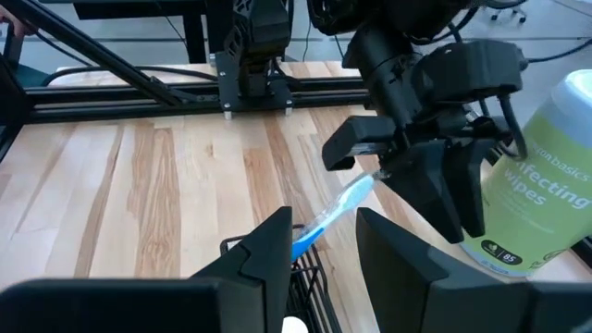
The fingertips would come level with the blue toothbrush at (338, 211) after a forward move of 9.6 centimetres.
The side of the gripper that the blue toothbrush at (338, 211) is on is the right.
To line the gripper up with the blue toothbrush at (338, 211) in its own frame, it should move 2.0 centimetres right and 5.0 centimetres down.
